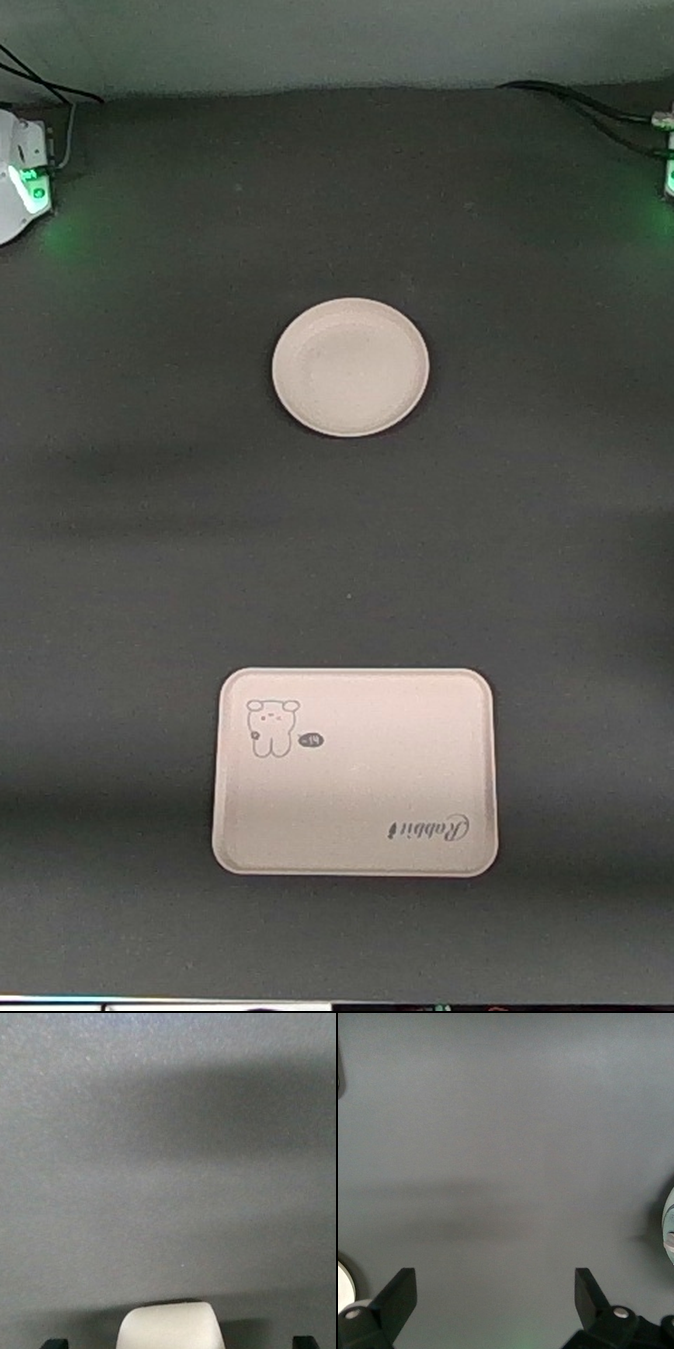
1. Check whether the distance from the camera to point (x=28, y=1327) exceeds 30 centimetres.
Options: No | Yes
No
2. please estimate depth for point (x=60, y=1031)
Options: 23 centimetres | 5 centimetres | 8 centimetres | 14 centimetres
14 centimetres
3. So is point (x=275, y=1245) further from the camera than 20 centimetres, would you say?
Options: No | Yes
No
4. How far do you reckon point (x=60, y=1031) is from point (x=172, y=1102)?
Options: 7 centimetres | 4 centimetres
4 centimetres
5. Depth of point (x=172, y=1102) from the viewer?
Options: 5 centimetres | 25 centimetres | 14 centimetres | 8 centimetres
14 centimetres
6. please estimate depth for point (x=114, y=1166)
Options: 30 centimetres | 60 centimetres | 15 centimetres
15 centimetres
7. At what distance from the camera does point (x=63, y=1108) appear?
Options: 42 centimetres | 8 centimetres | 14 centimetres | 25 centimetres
14 centimetres
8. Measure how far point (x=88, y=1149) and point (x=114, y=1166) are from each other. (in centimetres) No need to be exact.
1 centimetre.
